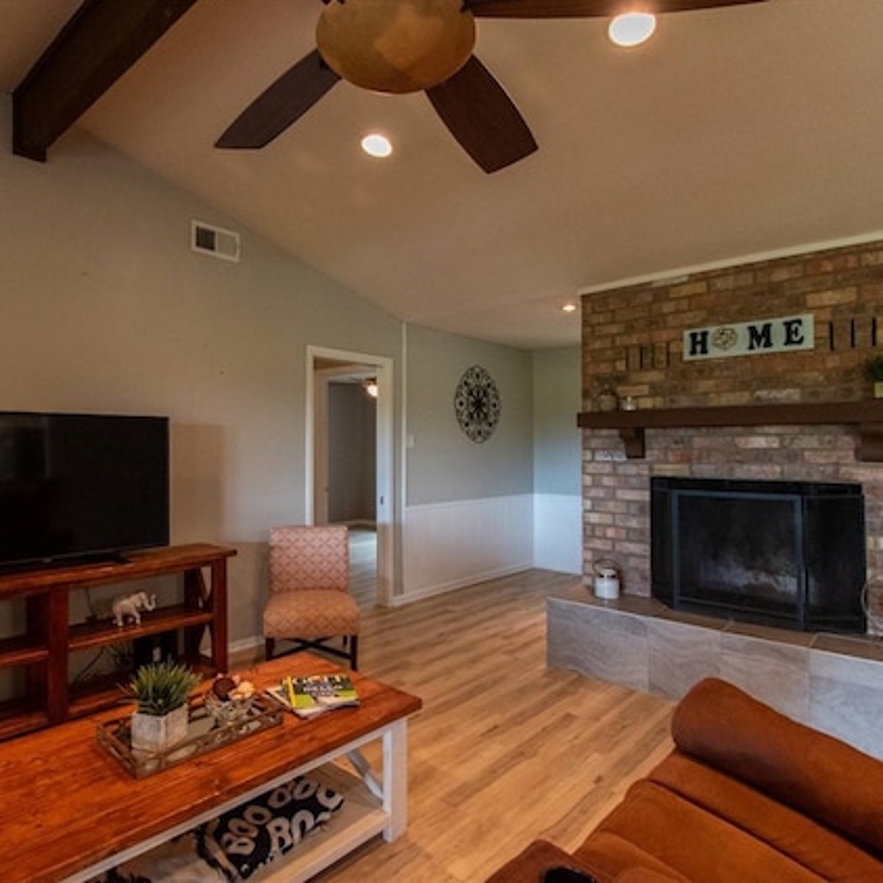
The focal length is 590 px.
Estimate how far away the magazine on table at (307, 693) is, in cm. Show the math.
Endpoints: (269, 695), (356, 689)
Real size ≈ 29.9 cm
Size in pixels = √((356 − 269)² + (695 − 689)²) = 87 px
Distance from the camera = focal length × real size / size in pixels = 590 × 29.9 / 87 = 202.8 cm
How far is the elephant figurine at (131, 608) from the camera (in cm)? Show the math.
Endpoints: (111, 606), (155, 606)
Real size ≈ 22.7 cm
Size in pixels = 155 − 111 = 44 px
Distance from the camera = focal length × real size / size in pixels = 590 × 22.7 / 44 = 304.4 cm
